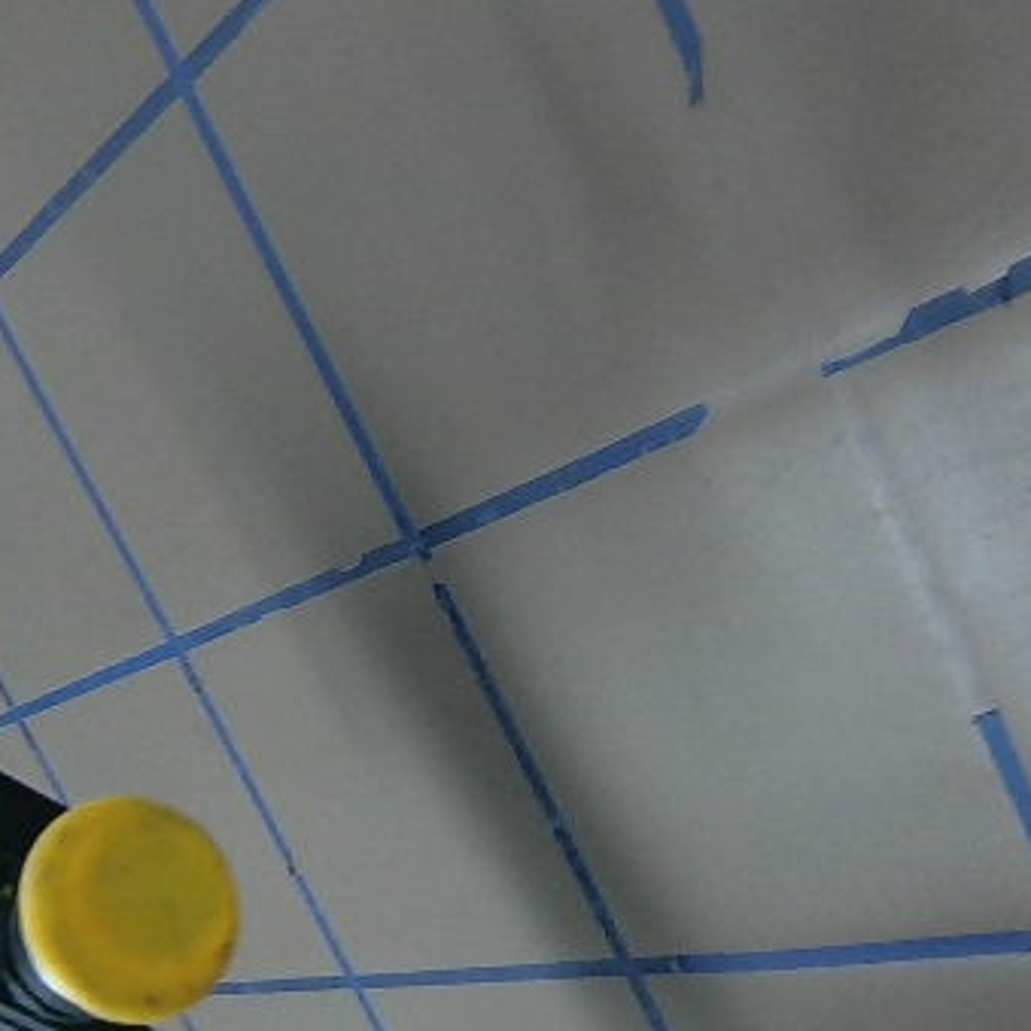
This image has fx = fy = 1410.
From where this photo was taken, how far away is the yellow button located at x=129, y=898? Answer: 34.4 centimetres
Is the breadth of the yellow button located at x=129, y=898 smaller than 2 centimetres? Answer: no
